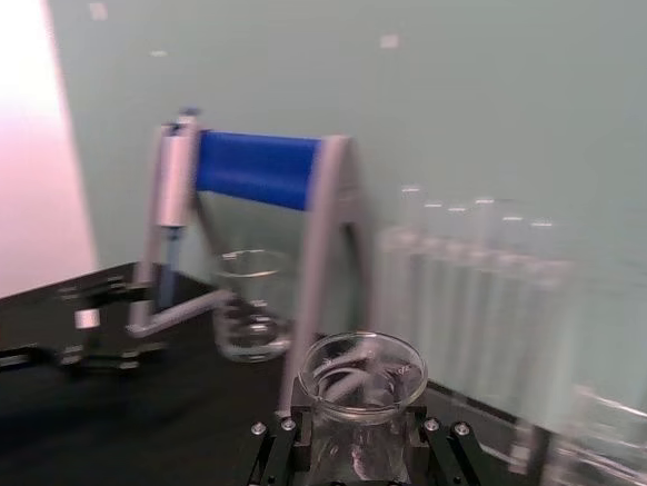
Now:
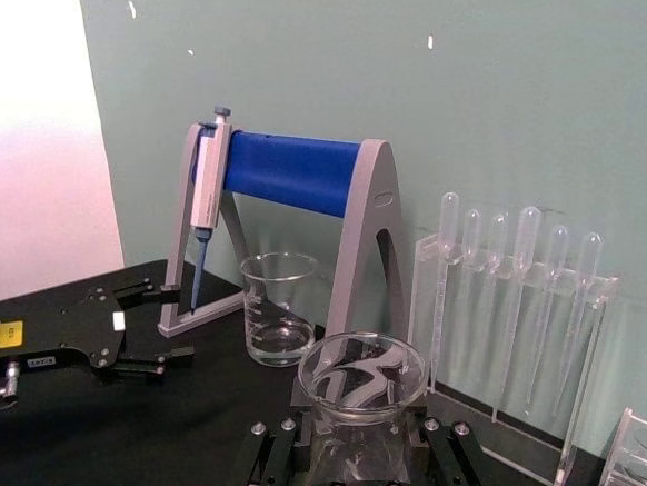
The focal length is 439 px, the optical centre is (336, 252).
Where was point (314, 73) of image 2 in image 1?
[279, 72]
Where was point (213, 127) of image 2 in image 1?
[180, 126]
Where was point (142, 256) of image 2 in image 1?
[116, 259]
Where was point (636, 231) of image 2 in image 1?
[583, 218]
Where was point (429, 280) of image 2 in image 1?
[394, 271]
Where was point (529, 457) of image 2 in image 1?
[493, 436]
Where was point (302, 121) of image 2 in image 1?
[270, 120]
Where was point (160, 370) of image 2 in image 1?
[133, 365]
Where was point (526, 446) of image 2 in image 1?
[490, 426]
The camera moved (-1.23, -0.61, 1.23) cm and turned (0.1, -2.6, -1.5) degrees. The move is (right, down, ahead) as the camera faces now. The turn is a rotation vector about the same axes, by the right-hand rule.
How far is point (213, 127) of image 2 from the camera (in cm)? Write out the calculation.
In image 1: (180, 126)
Lens distortion: small
Without the rotation = (180, 126) rotated by (-0.1, 2.6, 1.5) degrees = (205, 125)
Shift in x = 205 - 213 = -8 px, too small to triangulate
Estimated depth ≈ 48.2 cm
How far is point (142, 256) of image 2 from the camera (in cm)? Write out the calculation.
In image 1: (116, 259)
Lens distortion: small
Without the rotation = (116, 259) rotated by (-0.1, 2.6, 1.5) degrees = (140, 254)
Shift in x = 140 - 142 = -2 px, too small to triangulate
Estimated depth ≈ 99.6 cm
